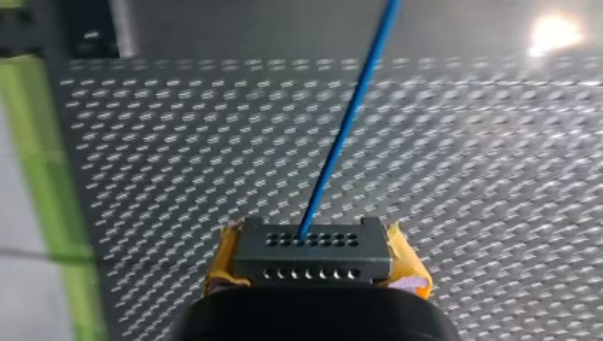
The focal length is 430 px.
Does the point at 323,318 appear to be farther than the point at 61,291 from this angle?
No

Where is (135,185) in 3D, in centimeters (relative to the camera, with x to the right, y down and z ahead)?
(-16.1, 0.3, 41.3)

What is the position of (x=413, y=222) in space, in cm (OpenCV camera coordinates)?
(9.9, 3.6, 38.7)

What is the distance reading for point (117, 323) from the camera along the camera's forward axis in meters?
0.48

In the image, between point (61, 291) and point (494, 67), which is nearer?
point (494, 67)

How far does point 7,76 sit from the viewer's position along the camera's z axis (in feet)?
1.27

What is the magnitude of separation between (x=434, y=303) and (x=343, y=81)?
0.758ft

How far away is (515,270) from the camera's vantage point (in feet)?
1.28

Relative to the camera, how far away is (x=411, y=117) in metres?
0.35

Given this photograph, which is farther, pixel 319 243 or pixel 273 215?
pixel 273 215

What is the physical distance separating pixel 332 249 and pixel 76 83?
35.7 cm

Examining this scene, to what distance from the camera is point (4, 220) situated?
45.2cm

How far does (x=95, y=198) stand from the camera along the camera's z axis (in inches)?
16.73

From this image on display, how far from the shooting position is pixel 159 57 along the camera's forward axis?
363 millimetres

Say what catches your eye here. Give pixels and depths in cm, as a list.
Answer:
- black connector (313, 252): 11.2 cm

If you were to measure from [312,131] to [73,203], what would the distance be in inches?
10.03

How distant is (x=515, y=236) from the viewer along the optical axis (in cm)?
37.9

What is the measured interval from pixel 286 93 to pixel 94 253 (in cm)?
27.0
